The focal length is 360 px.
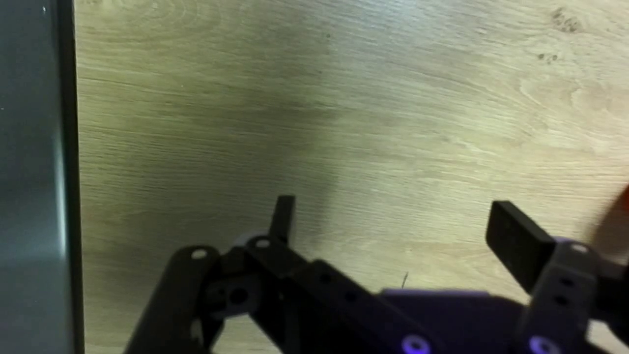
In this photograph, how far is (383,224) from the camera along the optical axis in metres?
0.319

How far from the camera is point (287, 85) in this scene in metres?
0.261

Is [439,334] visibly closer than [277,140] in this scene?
Yes

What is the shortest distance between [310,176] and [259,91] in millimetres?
78

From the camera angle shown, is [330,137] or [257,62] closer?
[257,62]

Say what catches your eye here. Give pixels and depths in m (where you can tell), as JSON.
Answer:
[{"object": "cup", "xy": [626, 201]}, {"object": "metal counter", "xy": [34, 172], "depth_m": 0.262}]

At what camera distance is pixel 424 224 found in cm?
32.4

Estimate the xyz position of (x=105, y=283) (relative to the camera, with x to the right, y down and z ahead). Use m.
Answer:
(-0.179, 0.090, 0.306)

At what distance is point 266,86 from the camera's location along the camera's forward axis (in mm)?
259

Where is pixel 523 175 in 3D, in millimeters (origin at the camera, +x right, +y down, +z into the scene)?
(182, -2, 318)

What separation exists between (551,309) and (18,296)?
37.8cm

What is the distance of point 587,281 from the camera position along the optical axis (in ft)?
0.299

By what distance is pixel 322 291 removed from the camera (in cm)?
8.6

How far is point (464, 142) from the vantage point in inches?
11.73

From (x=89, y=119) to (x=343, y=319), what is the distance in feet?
0.821

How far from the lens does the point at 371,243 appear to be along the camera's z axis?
325 mm

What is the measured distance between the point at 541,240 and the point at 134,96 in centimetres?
25.2

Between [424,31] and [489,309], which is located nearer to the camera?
[489,309]
